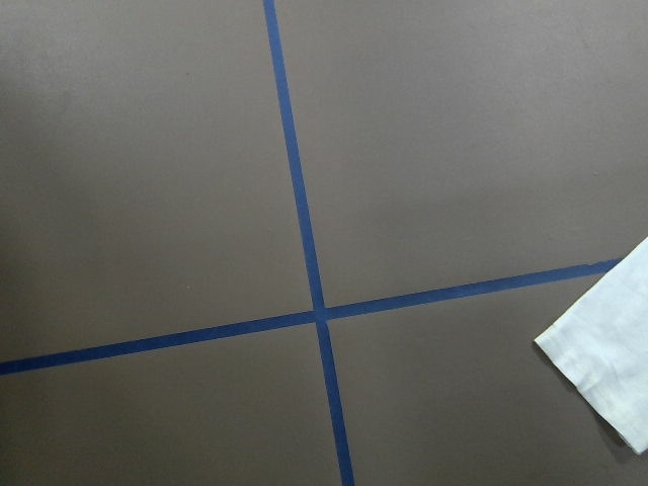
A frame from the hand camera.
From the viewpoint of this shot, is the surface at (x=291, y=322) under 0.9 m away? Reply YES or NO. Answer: YES
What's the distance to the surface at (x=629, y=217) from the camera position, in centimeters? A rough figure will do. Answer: 41 cm
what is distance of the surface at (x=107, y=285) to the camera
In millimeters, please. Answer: 397 mm
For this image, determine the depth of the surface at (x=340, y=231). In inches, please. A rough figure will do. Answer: 16 in
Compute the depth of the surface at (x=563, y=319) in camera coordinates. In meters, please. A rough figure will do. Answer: 0.39 m
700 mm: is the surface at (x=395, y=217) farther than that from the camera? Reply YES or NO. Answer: NO
